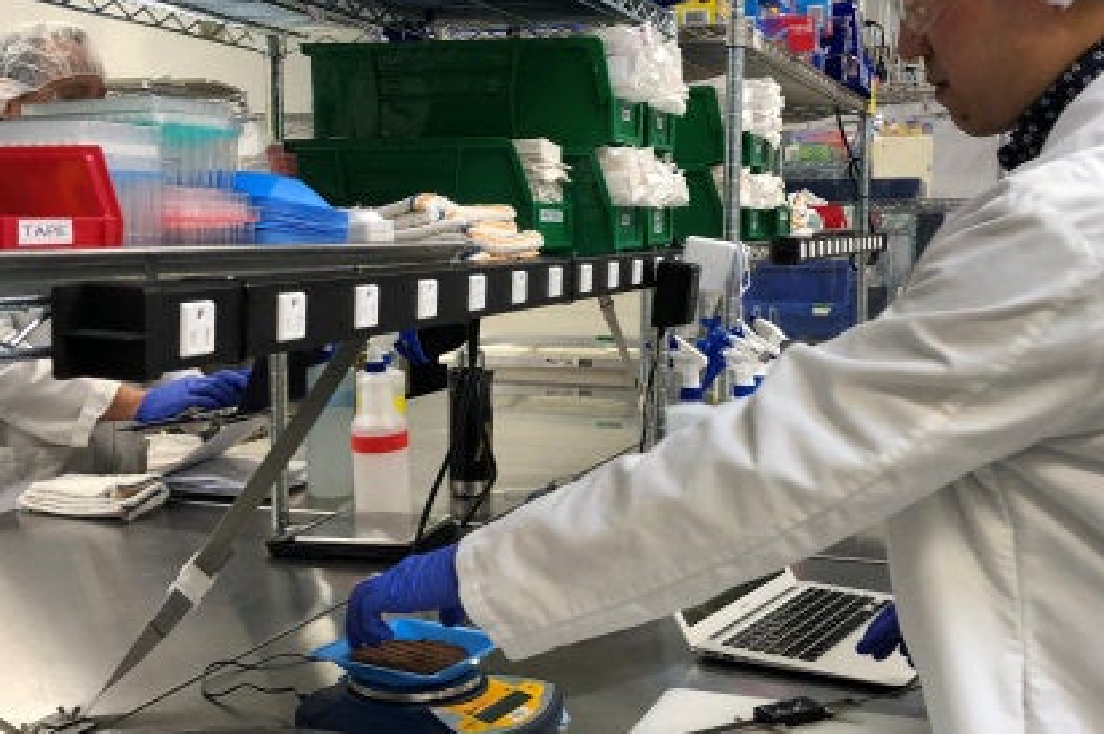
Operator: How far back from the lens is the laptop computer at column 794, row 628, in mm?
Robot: Its depth is about 1485 mm.
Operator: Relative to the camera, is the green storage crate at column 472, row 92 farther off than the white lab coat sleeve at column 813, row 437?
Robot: yes
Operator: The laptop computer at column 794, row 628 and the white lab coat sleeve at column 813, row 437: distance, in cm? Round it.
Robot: Around 54 cm.
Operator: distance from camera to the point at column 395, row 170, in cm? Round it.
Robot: Somewhere near 175 cm.
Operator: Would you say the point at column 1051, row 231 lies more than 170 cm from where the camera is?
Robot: no
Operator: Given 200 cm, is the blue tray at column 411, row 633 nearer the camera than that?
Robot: yes
